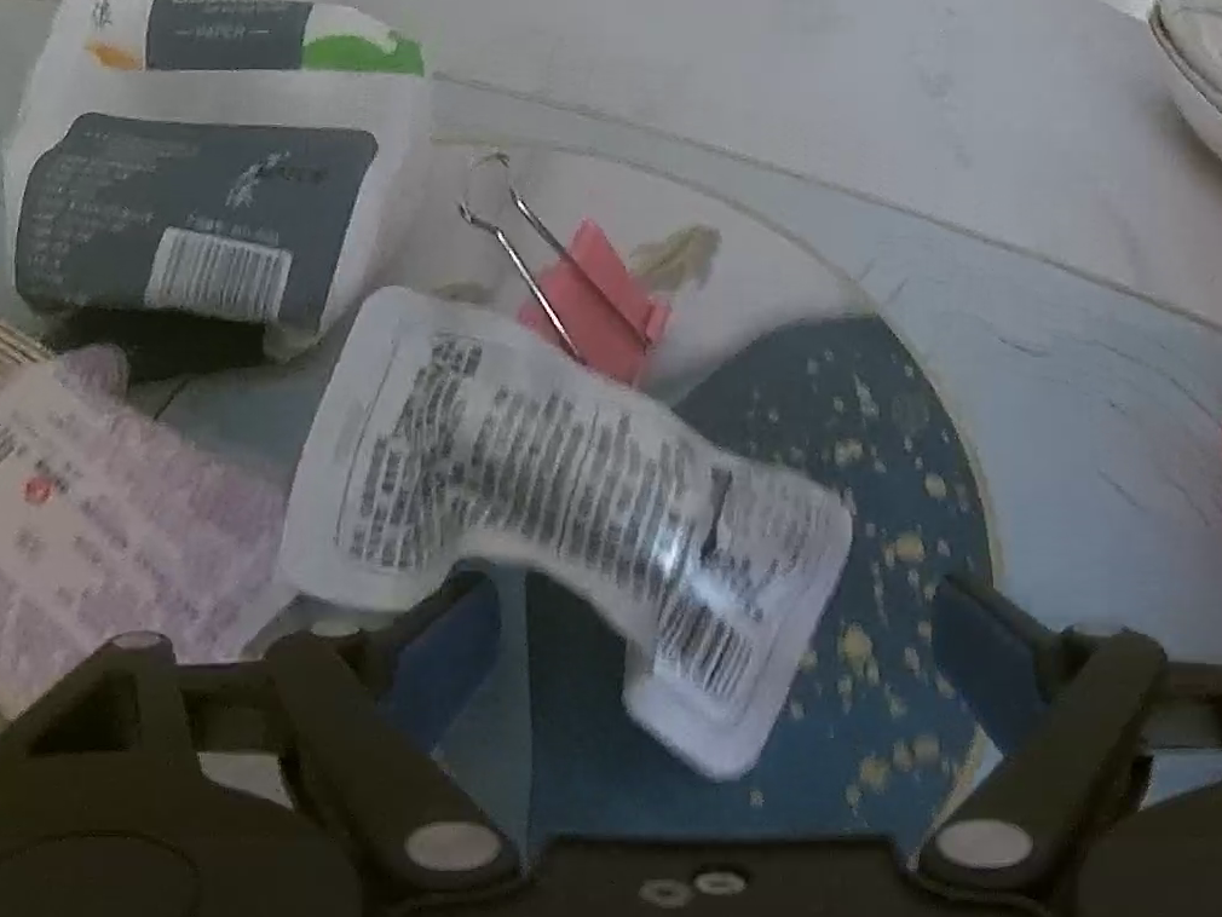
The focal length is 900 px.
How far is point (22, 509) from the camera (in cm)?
11.3
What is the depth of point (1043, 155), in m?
0.332
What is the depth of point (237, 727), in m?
0.071
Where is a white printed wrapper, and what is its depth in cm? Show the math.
Position in the image: (462, 437)
Edge pixels: (317, 415), (808, 639)
Apparent size = √((808 - 317)² + (639 - 415)²) = 540 px
Real size ≈ 10.7 cm
Depth = focal length × real size / apparent size = 900 × 10.7 / 540 = 17.8 cm
